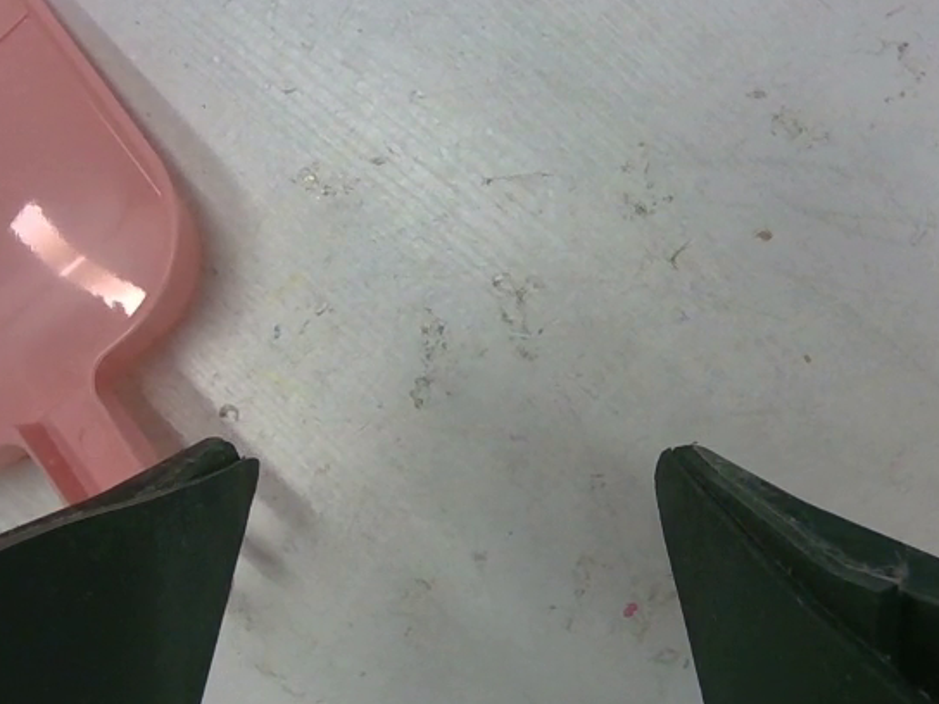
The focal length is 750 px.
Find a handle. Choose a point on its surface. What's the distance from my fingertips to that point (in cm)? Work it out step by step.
Where the fingertips would meet: pixel (450, 460), depth ~ 14.9 cm
Handle: pixel (87, 442), depth ~ 22.0 cm
Forward = object depth - fingertip depth = 22.0 - 14.9 = 7.1 cm
Right of the fingertips ~ -10.9 cm
Down from the fingertips ~ 0.4 cm
Distance = sqrt(forward**2 + right**2 + down**2) = sqrt(7.1**2 + (-10.9)**2 + 0.4**2) = 13.0 cm
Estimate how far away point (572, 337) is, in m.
0.246
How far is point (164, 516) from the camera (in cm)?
10.9
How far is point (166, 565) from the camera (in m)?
0.110
